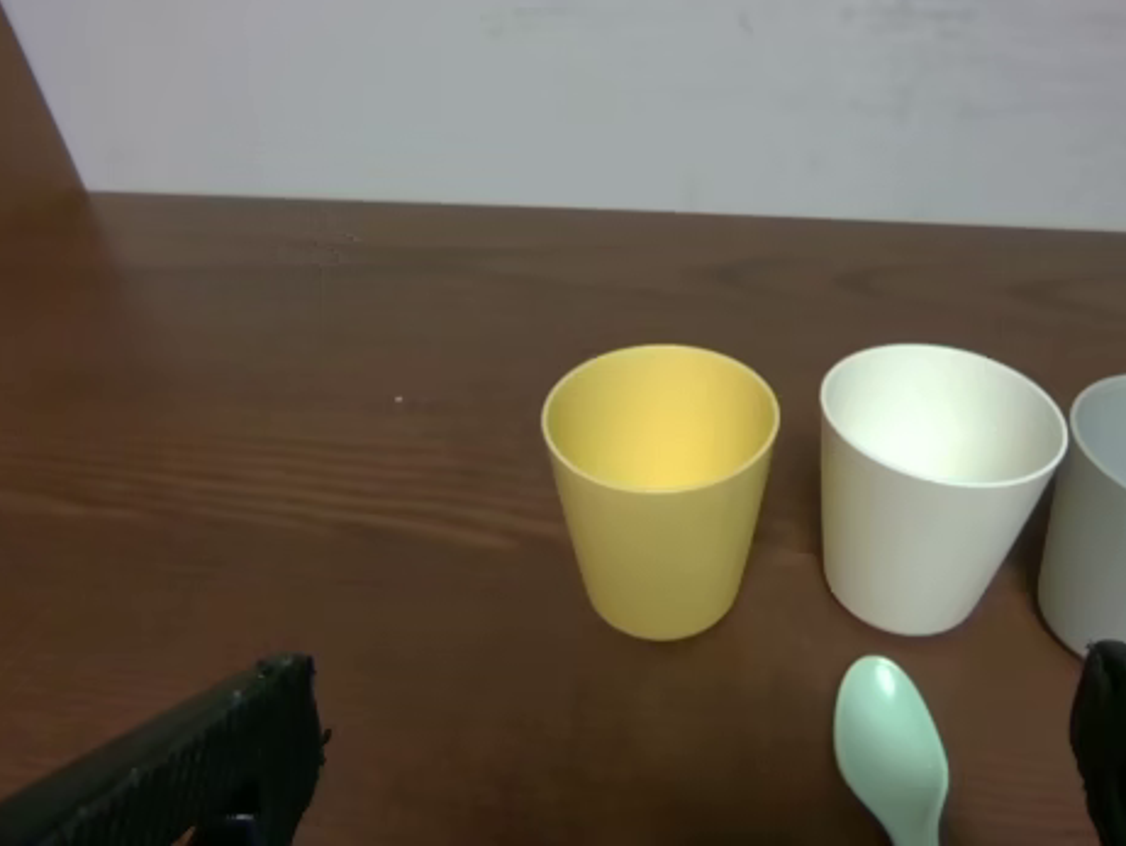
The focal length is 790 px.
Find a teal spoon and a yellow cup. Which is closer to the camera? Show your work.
Teal spoon: pixel (888, 747), depth ≈ 23.9 cm
Yellow cup: pixel (661, 410), depth ≈ 29.3 cm
Compare the depths: 23.9 < 29.3
Closer: teal spoon
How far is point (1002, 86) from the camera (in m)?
0.515
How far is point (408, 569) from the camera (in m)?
0.310
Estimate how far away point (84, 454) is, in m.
0.365
